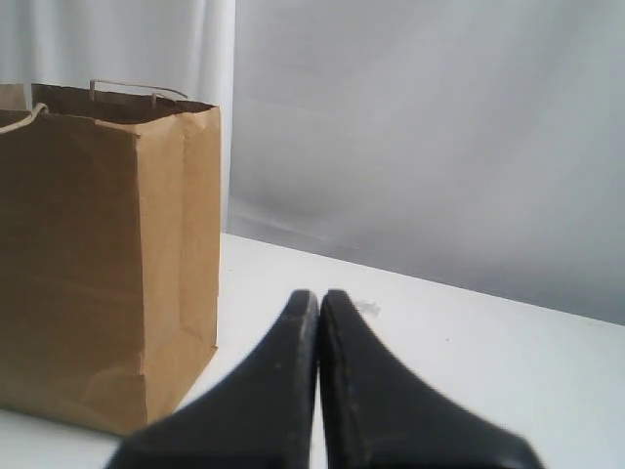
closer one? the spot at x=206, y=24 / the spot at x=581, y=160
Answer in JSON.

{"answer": "spot at x=581, y=160"}

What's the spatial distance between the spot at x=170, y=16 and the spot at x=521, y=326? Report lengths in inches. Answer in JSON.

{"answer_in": 29.7}

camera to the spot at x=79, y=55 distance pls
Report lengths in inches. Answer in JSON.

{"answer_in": 37.5}

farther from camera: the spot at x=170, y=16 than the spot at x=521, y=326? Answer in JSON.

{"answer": true}

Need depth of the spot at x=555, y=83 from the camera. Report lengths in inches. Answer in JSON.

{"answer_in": 27.6}

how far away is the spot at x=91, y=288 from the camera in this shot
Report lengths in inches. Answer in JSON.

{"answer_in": 14.8}

